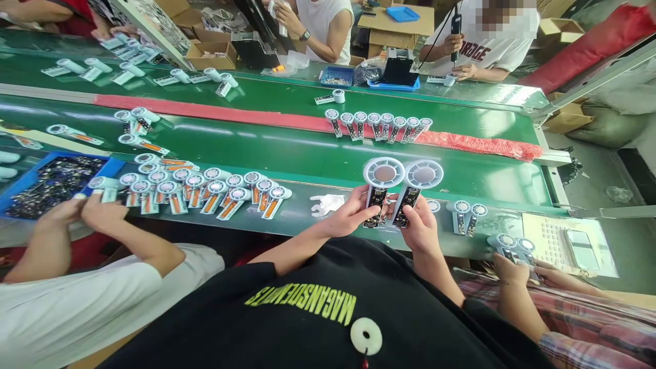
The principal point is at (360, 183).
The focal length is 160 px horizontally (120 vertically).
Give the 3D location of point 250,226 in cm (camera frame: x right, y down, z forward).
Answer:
(-39.7, 20.5, 58.2)

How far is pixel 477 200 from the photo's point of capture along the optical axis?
2.253 feet

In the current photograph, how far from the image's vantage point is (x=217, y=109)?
749mm

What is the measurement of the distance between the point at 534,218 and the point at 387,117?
0.81m

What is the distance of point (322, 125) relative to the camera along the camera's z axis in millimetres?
726

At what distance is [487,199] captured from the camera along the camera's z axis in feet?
2.31

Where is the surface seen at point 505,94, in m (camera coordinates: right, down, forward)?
(0.821, -0.672, 0.910)

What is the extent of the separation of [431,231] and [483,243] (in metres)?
0.51

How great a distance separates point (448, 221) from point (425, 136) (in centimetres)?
50.4

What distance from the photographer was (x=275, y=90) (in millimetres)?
858

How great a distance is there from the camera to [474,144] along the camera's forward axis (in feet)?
2.48

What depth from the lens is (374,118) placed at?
2.312ft

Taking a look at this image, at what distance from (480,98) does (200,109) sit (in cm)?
144.5

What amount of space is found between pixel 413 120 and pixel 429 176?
0.61 metres

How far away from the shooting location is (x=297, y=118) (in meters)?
0.76

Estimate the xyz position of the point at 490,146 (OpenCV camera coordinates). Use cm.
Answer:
(61.3, -23.5, 75.8)

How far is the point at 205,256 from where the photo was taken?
65.9 centimetres
